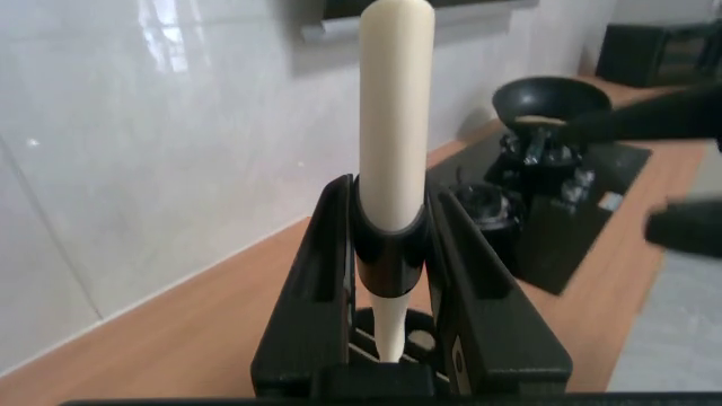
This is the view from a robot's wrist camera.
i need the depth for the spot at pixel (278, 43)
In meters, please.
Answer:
0.599 m.
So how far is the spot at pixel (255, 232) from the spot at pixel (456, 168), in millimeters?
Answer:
About 482 mm, straight-line.
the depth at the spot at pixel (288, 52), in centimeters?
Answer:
62.0 cm, roughly.
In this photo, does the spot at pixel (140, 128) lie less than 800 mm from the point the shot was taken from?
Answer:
Yes.
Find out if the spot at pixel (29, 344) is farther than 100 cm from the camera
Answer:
No.
